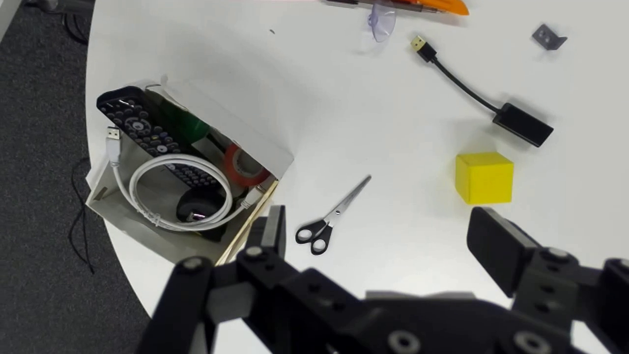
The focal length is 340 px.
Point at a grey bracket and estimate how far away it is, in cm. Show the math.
Location: (547, 37)
Opposite edges: (537, 29), (560, 46)
Size in pixels = sqrt((560 - 537)^2 + (46 - 29)^2) = 29 px
Physical size ≈ 3.2 cm
Distance from the camera = focal length * physical size / size in pixels = 340 * 3.2 / 29 = 37.5 cm
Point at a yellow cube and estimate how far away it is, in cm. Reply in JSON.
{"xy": [486, 179], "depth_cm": 39.2}
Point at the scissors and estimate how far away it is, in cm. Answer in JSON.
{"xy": [337, 212], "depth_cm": 48.2}
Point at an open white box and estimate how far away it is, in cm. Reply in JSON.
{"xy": [231, 125], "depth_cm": 40.6}
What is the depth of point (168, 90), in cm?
36.8
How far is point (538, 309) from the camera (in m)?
0.084
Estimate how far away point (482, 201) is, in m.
0.399
